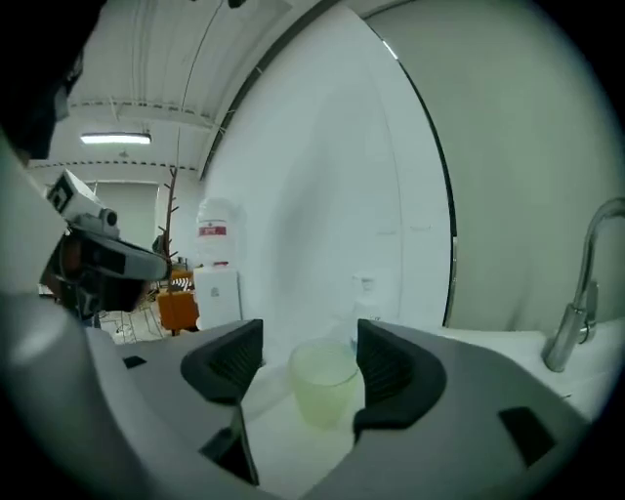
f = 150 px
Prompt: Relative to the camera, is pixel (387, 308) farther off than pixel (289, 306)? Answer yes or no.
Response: no

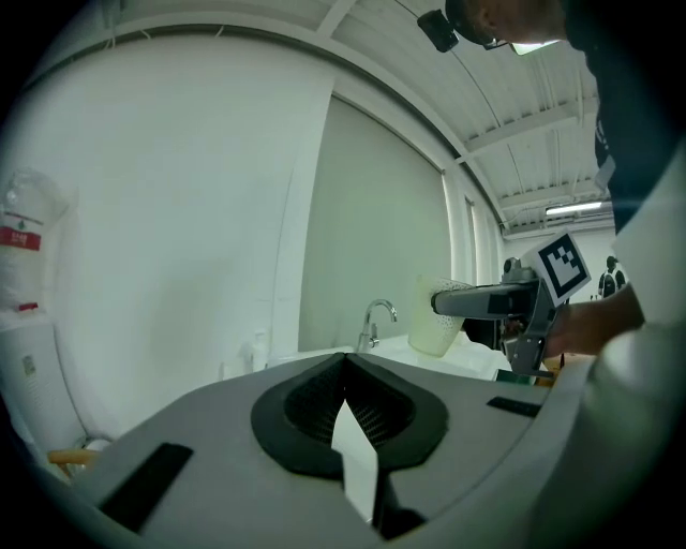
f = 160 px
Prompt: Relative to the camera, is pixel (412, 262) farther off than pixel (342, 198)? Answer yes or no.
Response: yes

